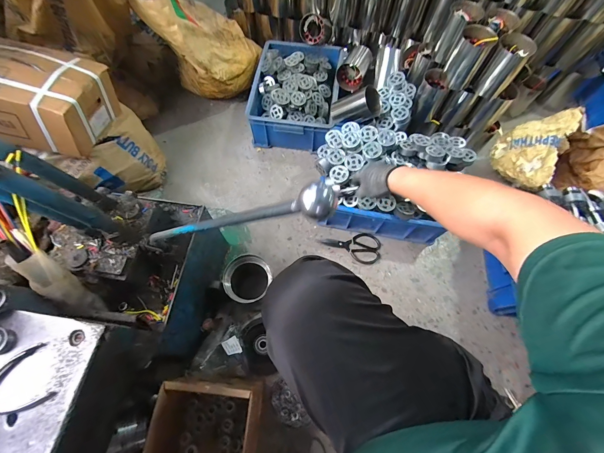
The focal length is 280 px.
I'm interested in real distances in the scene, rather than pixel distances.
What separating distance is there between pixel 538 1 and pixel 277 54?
86.9 cm

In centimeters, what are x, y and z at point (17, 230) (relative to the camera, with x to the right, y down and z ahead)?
(-42.2, 0.6, 42.0)

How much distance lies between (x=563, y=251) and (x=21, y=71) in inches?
42.74

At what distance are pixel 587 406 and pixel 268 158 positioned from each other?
0.995 meters

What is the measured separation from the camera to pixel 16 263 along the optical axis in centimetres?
42.7

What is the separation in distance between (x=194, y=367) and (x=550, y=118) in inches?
50.52

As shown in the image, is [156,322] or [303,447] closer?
[156,322]

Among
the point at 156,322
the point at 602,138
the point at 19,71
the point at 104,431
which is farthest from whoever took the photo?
the point at 602,138

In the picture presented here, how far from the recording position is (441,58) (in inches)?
34.76

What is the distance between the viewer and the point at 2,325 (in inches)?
14.99

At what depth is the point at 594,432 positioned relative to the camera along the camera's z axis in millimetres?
176

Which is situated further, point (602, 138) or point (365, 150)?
point (602, 138)

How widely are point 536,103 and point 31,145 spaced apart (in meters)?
1.762

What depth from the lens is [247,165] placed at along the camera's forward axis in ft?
3.410

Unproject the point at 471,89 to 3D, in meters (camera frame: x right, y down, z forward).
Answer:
(0.514, -0.415, 0.858)

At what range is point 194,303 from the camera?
2.302ft

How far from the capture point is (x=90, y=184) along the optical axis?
826 millimetres

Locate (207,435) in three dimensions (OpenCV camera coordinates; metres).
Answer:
(-0.228, 0.503, 0.682)

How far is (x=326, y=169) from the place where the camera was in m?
0.808

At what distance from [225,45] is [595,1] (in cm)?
120.3

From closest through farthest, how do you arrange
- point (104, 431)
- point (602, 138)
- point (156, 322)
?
point (104, 431) → point (156, 322) → point (602, 138)

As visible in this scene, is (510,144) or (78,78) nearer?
(78,78)

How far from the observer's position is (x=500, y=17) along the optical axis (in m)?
0.793
